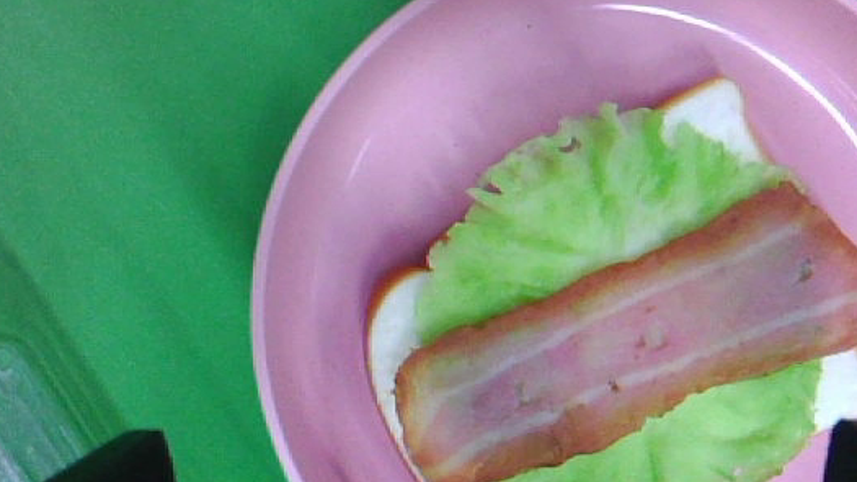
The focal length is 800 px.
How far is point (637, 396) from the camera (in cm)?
22.4
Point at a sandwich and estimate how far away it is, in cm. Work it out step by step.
Position in the image: (616, 350)
Opposite edges: (407, 458), (818, 208)
Apparent span = √((818 - 407)² + (458 - 208)²) = 481 px
Real span ≈ 13.2 cm
Depth = focal length · real span / apparent span = 800 · 13.2 / 481 = 22.0 cm
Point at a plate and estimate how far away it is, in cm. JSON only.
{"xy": [554, 28], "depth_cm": 23.0}
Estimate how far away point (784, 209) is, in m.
0.222
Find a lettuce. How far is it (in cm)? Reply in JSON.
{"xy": [596, 191], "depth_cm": 22.2}
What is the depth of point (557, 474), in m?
0.227
